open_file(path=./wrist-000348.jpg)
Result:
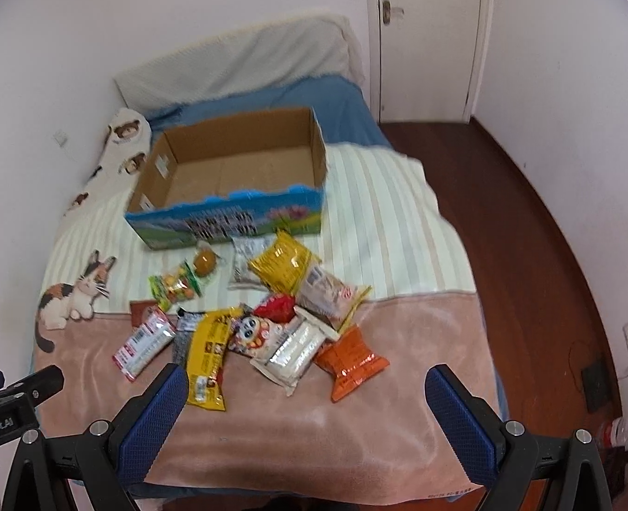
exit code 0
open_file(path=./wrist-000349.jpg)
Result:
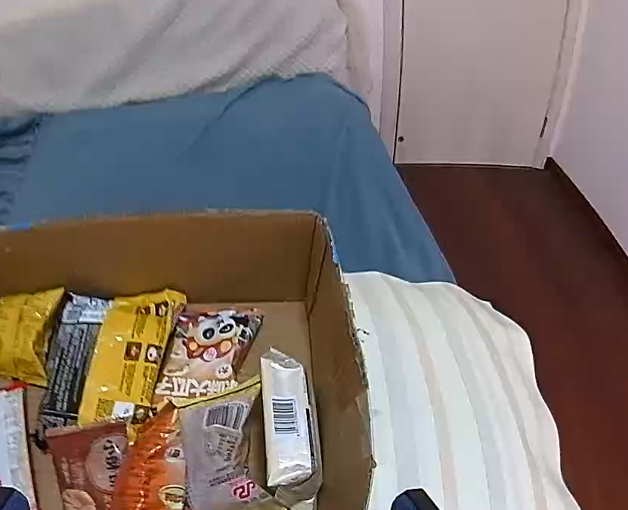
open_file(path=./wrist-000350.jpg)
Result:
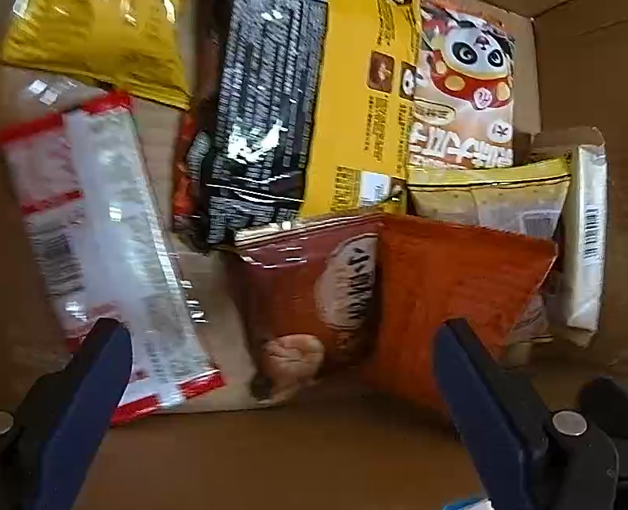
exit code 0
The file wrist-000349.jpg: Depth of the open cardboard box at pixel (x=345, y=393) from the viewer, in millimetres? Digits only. 305
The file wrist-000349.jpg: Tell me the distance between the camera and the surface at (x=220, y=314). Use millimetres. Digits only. 407
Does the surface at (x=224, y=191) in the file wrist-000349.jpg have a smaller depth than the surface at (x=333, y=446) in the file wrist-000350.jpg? No
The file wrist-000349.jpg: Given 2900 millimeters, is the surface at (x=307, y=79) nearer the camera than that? Yes
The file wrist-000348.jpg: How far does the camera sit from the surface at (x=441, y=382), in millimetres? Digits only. 93
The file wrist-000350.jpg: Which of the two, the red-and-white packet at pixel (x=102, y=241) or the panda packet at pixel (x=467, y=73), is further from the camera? panda packet
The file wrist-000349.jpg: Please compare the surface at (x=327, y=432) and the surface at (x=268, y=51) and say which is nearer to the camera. surface at (x=327, y=432)
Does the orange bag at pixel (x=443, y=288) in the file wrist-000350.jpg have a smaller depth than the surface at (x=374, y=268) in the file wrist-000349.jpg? Yes
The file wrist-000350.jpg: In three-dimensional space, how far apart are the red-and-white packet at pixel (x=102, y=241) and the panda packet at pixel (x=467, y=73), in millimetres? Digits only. 200
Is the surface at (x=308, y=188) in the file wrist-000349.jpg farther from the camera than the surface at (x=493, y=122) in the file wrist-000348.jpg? No
